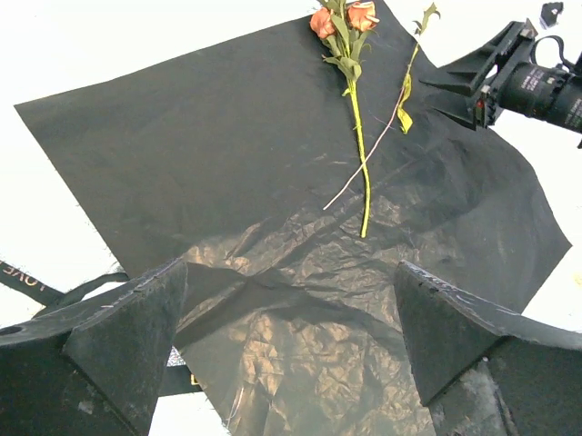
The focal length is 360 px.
> Would a 6.1 inches advance of the TCP along its approach vector fall short of the stem at (350, 82)? Return JSON.
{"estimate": true}
> Is the stem at (350, 82) left or right of the gripper, and by how much (inches)? Return JSON. Count right as positive.
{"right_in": 3.1}
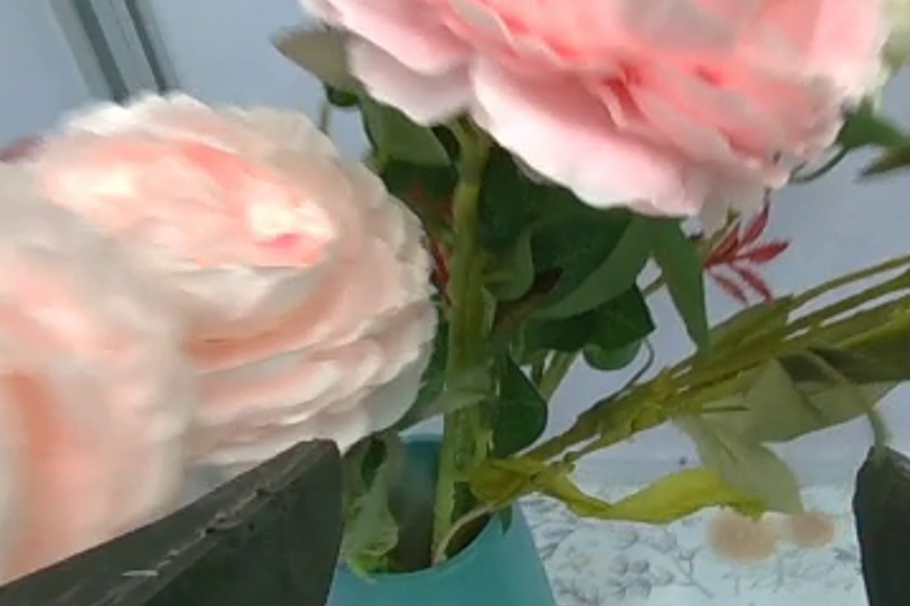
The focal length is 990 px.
> Would a 1.3 inches advance of the TCP along its approach vector fall short of the stem at (467, 285)? Return JSON.
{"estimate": true}
> Is the stem at (467, 285) left or right of the gripper, and by how much (inches)? Return JSON. Use signs: + is right.
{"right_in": -1.1}
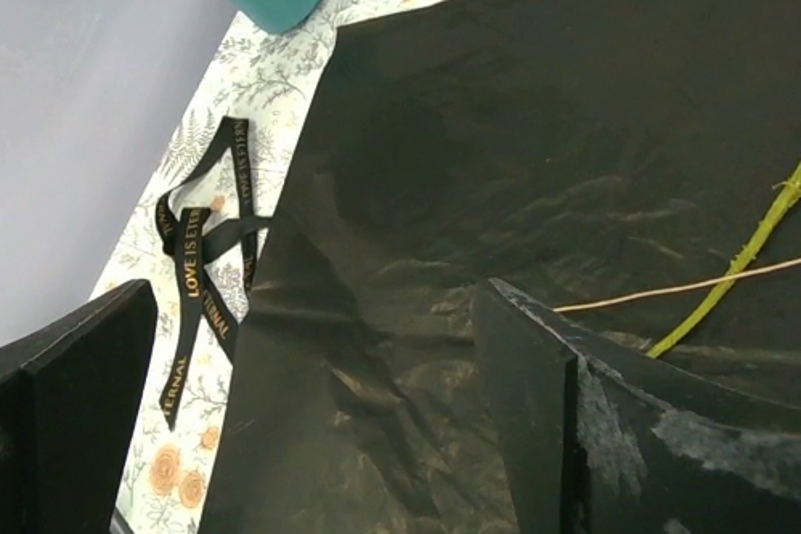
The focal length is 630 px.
> Would a 5 inches advance of the TCP along its approach vector fall short of the black ribbon? Return JSON.
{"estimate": true}
> Is the black ribbon left or right of the gripper, and by how much (inches)? Return JSON. Use signs: + is right.
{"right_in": -4.2}
